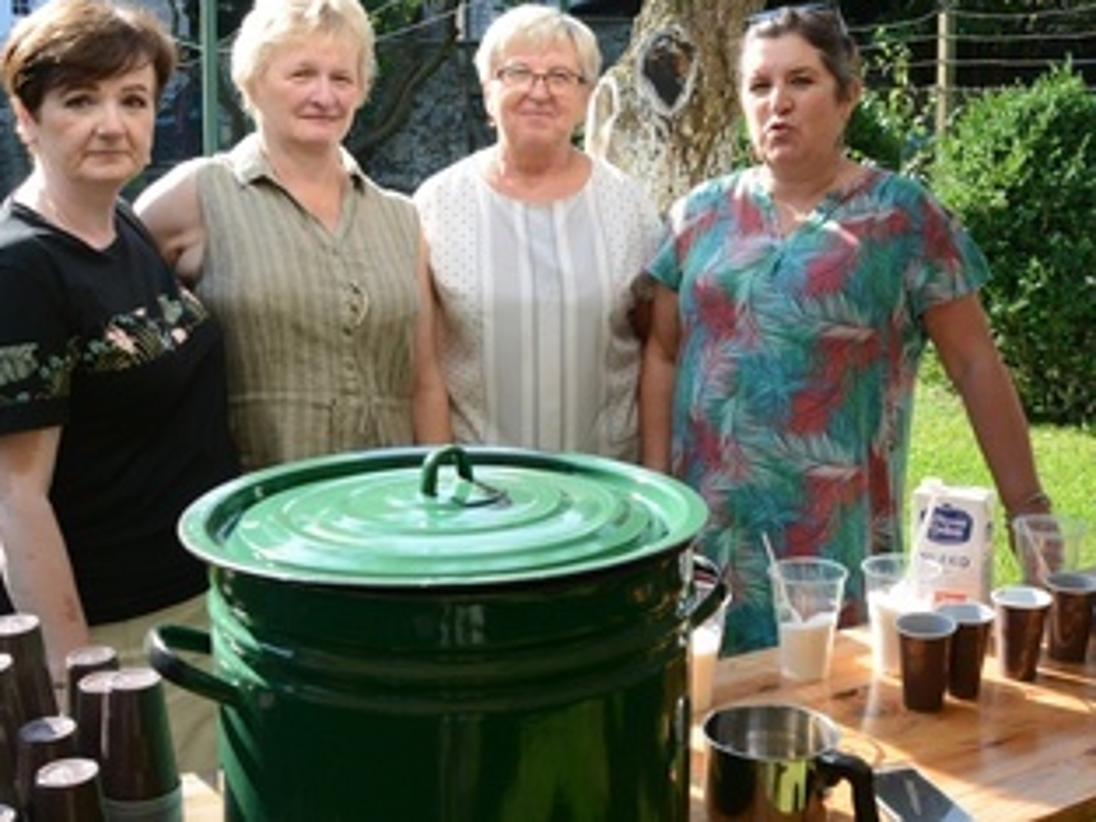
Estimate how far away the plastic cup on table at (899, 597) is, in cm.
212.5
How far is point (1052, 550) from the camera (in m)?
2.252
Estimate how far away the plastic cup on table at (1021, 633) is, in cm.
205.3
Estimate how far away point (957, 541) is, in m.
2.121
